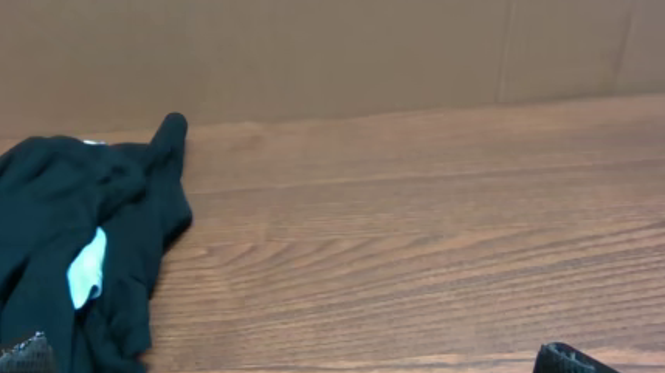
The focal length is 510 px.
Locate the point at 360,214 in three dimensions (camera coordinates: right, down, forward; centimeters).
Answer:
(2.3, 2.4, 43.4)

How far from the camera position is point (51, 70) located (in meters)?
0.56

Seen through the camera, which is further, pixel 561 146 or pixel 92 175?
pixel 561 146

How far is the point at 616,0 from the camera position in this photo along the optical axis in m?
0.58

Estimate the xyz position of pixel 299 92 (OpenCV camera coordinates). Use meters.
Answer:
(-0.040, -0.113, 0.601)

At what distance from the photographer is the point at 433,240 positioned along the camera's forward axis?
1.307 feet

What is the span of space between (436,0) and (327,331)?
397 mm

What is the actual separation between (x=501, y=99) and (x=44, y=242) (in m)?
0.52

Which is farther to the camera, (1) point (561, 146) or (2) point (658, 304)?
(1) point (561, 146)

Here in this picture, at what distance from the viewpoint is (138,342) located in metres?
0.28

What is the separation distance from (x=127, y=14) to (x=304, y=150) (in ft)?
0.81

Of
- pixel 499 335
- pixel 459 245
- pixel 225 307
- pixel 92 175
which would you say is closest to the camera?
pixel 499 335

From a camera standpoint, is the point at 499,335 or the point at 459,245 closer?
the point at 499,335

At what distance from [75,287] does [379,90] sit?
0.42m

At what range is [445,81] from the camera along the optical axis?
2.000 ft

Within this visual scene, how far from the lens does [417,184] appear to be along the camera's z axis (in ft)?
1.55

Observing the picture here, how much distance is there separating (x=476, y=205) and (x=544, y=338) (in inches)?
5.85

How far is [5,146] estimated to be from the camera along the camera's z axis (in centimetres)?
58.7

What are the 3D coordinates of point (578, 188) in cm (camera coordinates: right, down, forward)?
(21.5, 0.1, 45.6)

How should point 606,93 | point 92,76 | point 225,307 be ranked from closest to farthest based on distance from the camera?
point 225,307 < point 92,76 < point 606,93

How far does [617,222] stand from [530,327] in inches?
5.87

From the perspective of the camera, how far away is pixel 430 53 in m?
0.59

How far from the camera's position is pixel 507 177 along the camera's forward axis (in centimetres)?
47.7
